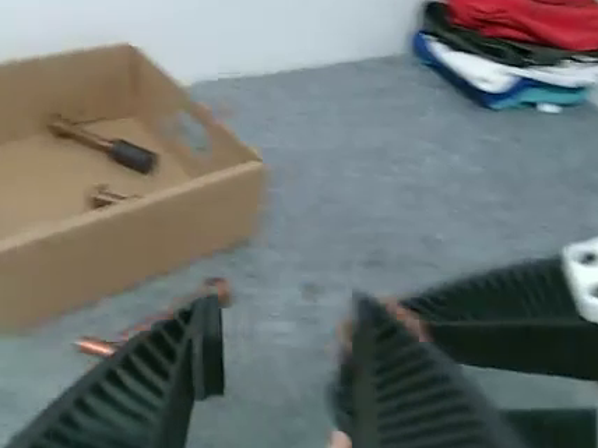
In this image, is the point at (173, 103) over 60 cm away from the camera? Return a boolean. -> false
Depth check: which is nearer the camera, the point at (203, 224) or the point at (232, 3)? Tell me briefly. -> The point at (203, 224) is closest.
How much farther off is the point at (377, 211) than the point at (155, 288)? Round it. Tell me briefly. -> Around 10 cm deeper.
